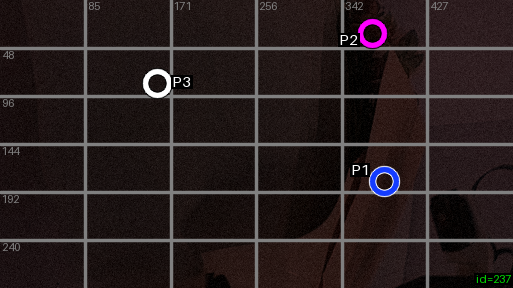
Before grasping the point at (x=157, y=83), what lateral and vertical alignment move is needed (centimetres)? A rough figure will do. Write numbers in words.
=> Left: two centimetres, up: three centimetres
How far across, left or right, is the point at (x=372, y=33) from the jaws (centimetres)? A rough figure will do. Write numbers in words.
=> Right: nineteen centimetres
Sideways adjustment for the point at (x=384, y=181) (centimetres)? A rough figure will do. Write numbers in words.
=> Right: seventeen centimetres
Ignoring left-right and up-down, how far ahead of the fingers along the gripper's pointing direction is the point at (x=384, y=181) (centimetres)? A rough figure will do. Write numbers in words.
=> Eighteen centimetres
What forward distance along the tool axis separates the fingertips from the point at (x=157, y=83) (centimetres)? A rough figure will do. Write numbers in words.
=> Eight centimetres
